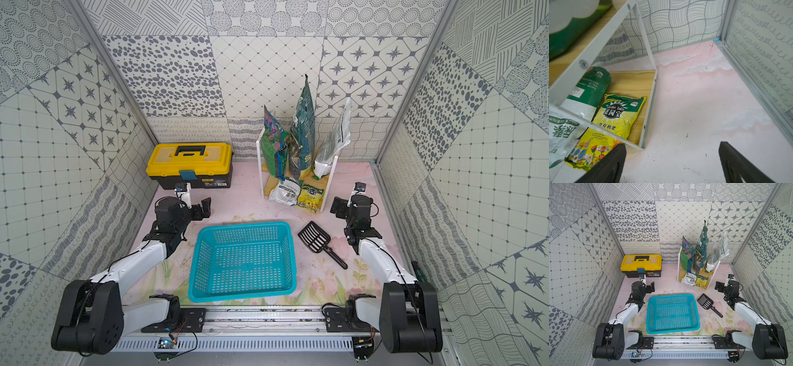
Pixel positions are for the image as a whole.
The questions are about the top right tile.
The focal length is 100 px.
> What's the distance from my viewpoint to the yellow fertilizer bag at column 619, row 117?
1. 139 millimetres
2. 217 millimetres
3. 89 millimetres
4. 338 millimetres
2
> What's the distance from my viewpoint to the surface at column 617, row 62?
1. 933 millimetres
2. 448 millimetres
2
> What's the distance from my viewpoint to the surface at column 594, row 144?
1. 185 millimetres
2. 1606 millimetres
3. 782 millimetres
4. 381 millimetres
1
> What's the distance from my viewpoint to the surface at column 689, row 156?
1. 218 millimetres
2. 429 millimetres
1
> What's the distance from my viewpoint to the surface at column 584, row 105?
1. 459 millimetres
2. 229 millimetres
2
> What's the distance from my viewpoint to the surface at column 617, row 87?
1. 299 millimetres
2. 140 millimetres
1
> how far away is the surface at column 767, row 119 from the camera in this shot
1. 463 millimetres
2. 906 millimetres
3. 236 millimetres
3
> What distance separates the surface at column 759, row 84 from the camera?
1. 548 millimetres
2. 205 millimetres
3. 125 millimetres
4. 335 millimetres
4
